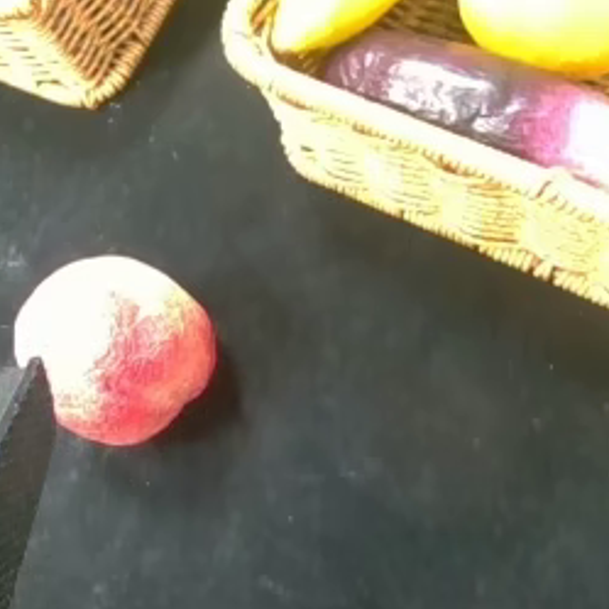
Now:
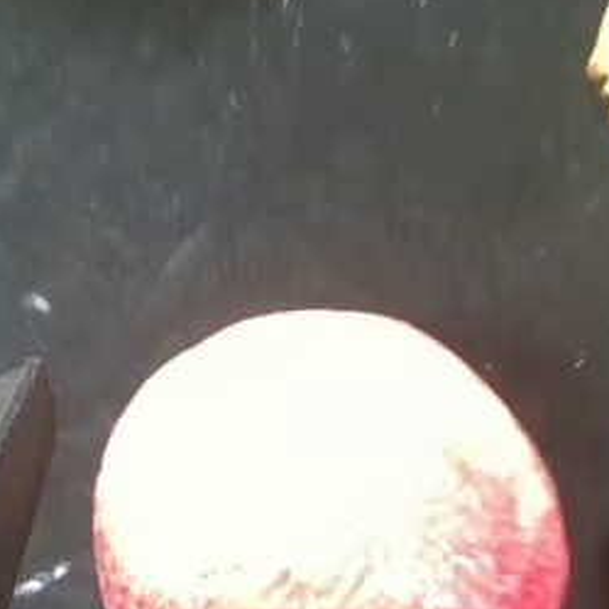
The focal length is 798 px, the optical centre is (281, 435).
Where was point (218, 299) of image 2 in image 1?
hidden
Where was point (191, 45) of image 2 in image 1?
[113, 167]
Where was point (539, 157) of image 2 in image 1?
[259, 191]
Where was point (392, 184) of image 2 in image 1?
[194, 215]
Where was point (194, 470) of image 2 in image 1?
[34, 306]
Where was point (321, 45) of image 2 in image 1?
[167, 157]
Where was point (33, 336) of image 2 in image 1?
hidden
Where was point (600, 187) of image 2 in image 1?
[286, 200]
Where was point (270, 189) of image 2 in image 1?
[142, 226]
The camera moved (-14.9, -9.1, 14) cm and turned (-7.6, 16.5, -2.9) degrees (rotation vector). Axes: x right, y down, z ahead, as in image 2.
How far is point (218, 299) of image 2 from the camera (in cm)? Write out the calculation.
In image 1: hidden, so can't triangulate
Depth by eye ≈ 16.3 cm
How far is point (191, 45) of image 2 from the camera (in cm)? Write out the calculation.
In image 1: (113, 167)
Lens distortion: small
With the camera's turn undone = (113, 167) rotated by (7.6, -16.5, 2.9) degrees = (-150, -13)
Disparity in x = -150 - 191 = -341 px
Pixels from centre = -150 - 281 = -431 px
Depth = (focal length * move right - pixels from centre * move ahead) / disparity = (798 * (-14.9) - (-431) * 14) / (-341) = (-11890.2 - (-6034)) / (-341) = -5856.2 / (-341) = 17.2 cm
